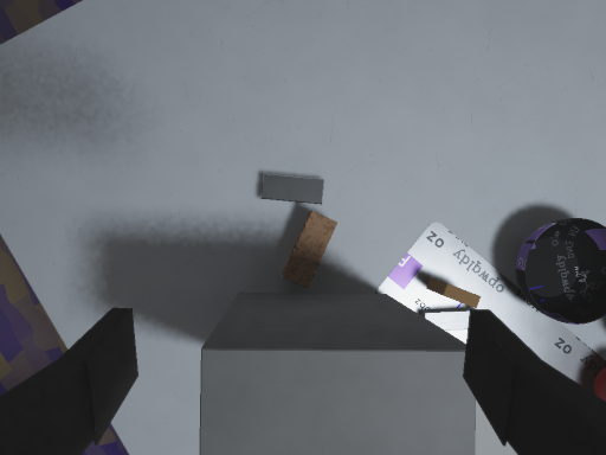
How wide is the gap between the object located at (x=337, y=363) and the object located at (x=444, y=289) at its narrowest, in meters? 0.044
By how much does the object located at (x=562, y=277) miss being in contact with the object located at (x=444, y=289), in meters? 0.048
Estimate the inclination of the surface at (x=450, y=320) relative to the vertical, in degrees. 90
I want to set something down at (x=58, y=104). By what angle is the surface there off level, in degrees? 0
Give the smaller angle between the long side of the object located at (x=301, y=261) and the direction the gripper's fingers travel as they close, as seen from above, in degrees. 66
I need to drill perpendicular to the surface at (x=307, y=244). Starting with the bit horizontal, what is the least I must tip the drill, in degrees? 90
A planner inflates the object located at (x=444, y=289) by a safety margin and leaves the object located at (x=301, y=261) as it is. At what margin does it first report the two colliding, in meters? 0.122
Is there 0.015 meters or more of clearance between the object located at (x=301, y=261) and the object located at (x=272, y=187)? nope
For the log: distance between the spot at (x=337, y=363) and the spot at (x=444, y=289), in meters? 0.230
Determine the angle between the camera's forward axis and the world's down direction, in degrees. 3
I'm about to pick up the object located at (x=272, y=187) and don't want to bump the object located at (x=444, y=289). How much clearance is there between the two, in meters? 0.145
